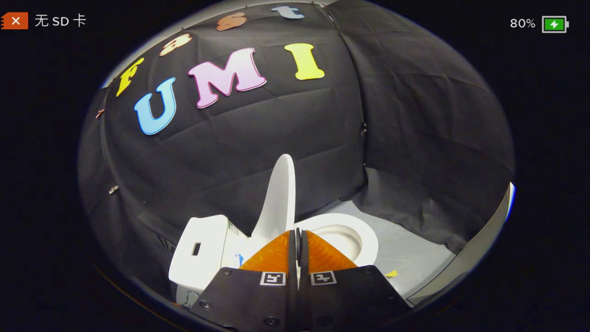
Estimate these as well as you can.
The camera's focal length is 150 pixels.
Work out how far the surface at (323, 197) is from the camera's viewpoint. Answer in mm. Answer in JSON.
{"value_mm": 1079}
Work out how far the white tank @ (200, 251) is from the camera's viewpoint. Answer in mm. Answer in JSON.
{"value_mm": 311}
Work out how far the surface at (181, 183) is from the camera's viewpoint. Answer in mm. Answer in JSON.
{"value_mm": 691}
Work out how far the surface at (264, 171) is from the camera's viewpoint. Answer in mm. Answer in JSON.
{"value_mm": 836}
Work out how far the surface at (184, 161) is from the camera's viewpoint. Answer in mm. Answer in JSON.
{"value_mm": 650}
Work out how far the surface at (335, 172) is from the camera's viewpoint. Answer in mm. Answer in JSON.
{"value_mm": 999}
